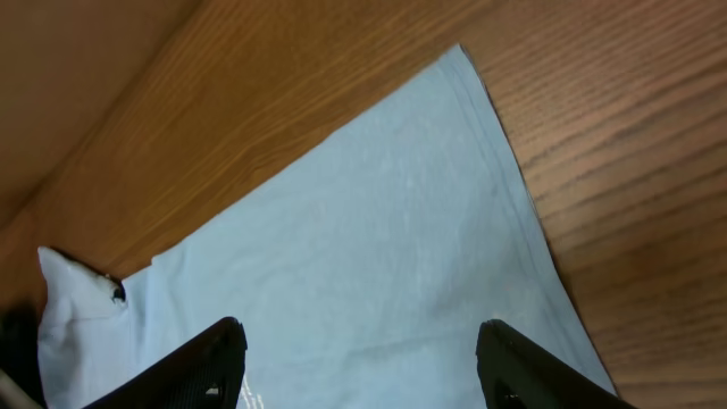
Query: Estimate the distance between the fingertips and the cloth at <379, 250>.
Result: 151 mm
